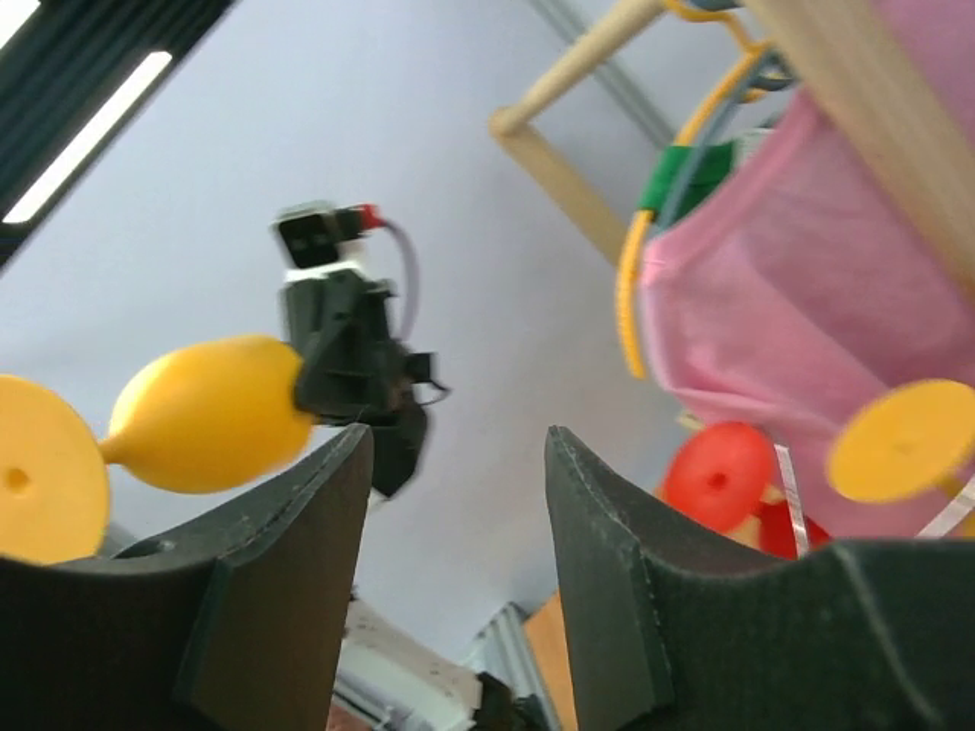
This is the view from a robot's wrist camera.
forward reach from fingertips to the disc near (52, 465) = 1.6 cm
the disc near (52, 465) left or right of hand = Left
